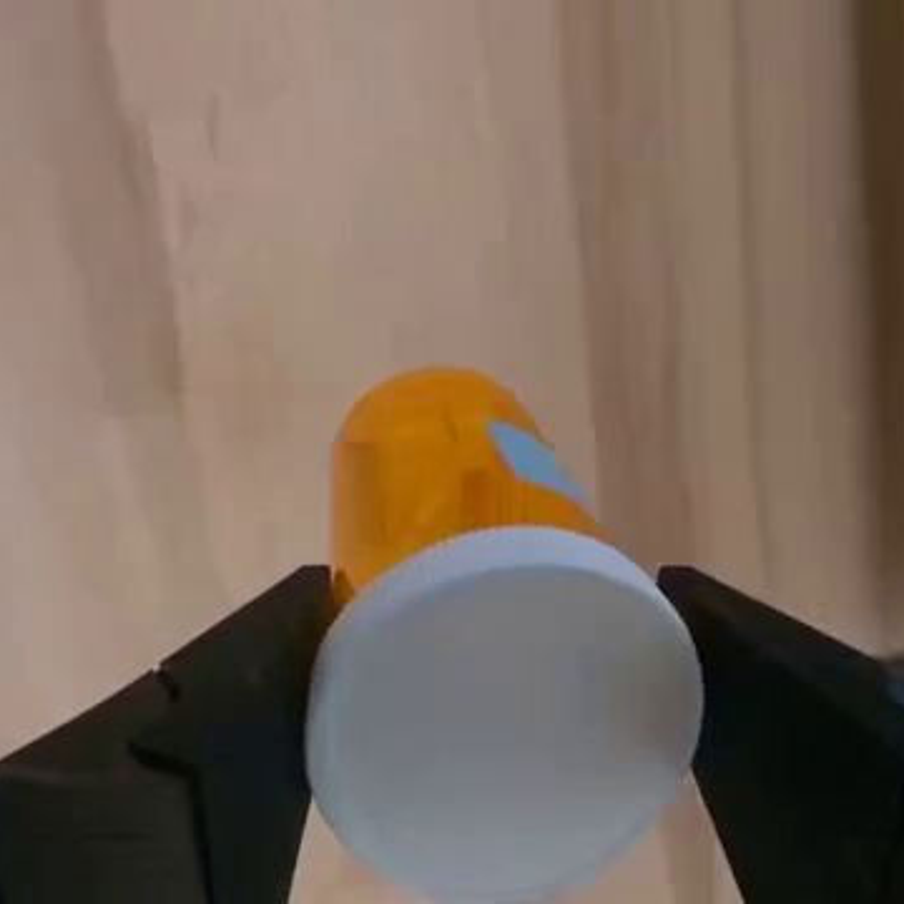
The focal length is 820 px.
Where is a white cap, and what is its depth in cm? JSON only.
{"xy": [503, 719], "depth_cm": 8.5}
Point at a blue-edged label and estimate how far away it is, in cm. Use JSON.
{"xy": [526, 453], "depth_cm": 10.8}
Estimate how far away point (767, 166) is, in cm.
22.7
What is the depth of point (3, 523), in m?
0.219
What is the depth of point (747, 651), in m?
0.083
